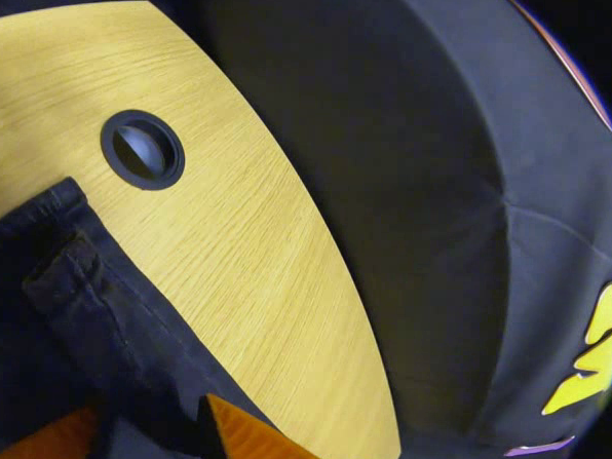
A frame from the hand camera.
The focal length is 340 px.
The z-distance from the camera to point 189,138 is 20.7 centimeters.
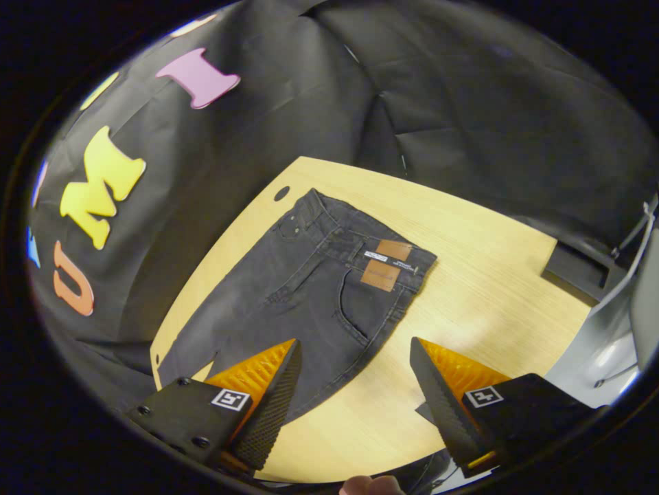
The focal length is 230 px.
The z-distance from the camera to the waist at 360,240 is 30.1 centimeters.
